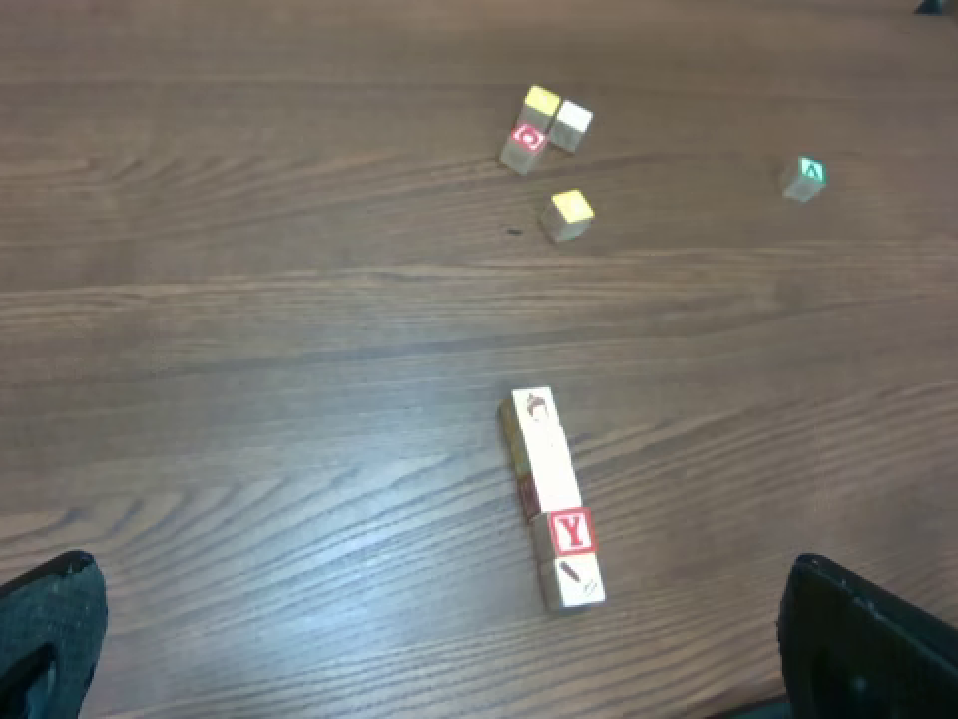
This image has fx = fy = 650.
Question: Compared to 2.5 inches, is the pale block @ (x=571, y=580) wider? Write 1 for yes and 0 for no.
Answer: 0

